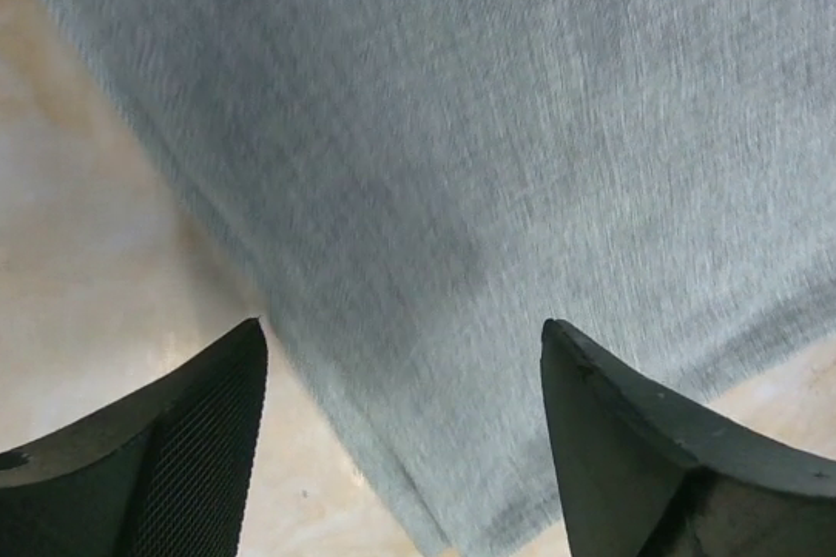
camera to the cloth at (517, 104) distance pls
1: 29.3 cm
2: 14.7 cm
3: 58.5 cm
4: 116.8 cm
2
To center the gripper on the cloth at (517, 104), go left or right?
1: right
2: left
1
